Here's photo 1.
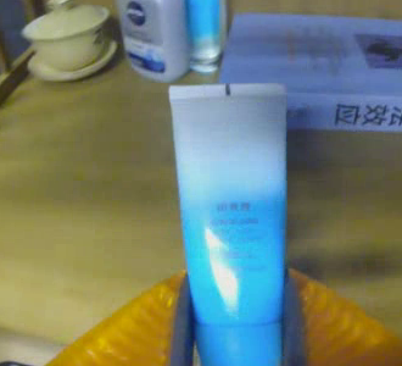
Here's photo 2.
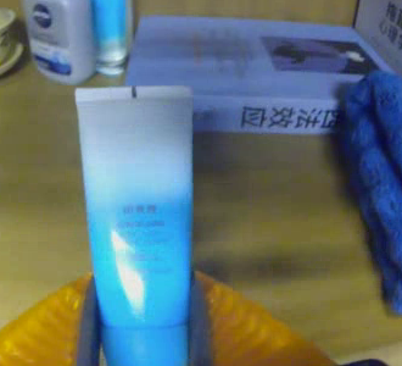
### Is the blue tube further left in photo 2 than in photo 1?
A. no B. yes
B.

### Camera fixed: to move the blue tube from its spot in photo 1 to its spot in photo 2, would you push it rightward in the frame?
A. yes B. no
B.

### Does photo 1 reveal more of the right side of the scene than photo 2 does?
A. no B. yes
A.

